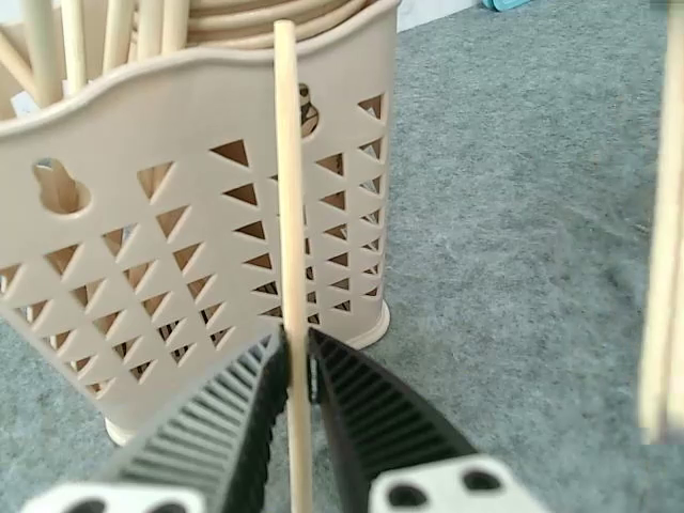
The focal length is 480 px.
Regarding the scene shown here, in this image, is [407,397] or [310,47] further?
[310,47]

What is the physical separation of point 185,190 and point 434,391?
0.149 metres

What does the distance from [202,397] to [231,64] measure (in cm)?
8.6

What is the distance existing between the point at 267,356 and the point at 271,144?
72 millimetres

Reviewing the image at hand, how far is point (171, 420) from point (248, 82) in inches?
3.59

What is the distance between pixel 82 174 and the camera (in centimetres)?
13.6

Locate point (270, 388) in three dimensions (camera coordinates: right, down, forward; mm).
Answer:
(-14, 30, 107)

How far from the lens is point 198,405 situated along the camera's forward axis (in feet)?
0.311

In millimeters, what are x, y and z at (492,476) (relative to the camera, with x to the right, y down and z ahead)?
(24, 34, 75)

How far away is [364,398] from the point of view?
0.098 meters

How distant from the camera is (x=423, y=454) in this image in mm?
82

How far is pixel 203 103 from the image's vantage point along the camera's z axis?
13.5cm

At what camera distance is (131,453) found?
0.084 m

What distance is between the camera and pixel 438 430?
8.7cm

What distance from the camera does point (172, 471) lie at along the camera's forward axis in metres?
0.079

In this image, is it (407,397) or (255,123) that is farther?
(255,123)

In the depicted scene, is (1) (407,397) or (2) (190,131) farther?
(2) (190,131)
